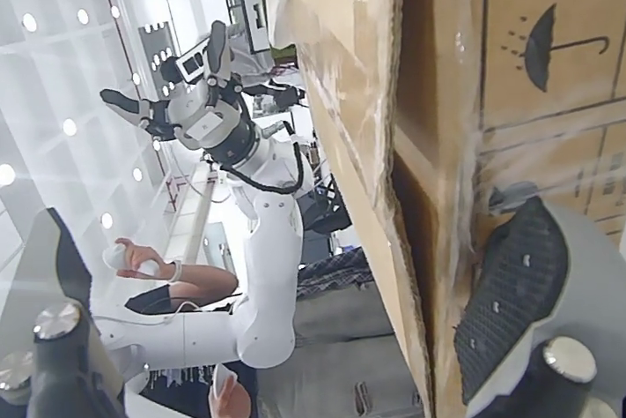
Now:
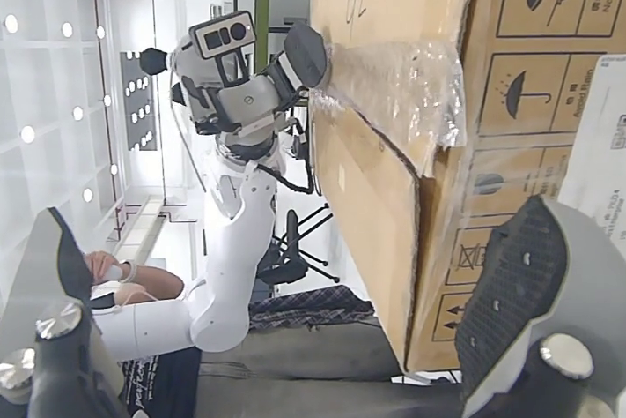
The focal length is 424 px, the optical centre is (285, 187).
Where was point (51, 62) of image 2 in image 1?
[75, 52]
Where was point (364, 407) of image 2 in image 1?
hidden
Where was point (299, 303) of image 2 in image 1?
[345, 263]
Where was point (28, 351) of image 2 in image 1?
on the gripper
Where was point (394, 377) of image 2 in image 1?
hidden
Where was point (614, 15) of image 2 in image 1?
out of view
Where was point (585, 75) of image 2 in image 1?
out of view
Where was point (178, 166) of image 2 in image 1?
hidden
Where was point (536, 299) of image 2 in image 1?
on the gripper
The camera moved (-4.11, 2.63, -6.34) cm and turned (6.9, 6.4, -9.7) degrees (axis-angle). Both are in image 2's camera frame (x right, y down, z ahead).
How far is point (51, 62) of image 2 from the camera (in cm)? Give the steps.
Same point in image 1: (75, 52)
Lens distortion: small
Without the rotation = (75, 52) rotated by (-6.9, -6.4, 9.7) degrees = (44, 62)
Parallax in x = 44 - 51 = -7 px, too small to triangulate
Depth ≈ 611.1 cm
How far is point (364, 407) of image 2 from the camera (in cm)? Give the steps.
Same point in image 1: hidden, so can't triangulate
Depth ≈ 91.5 cm
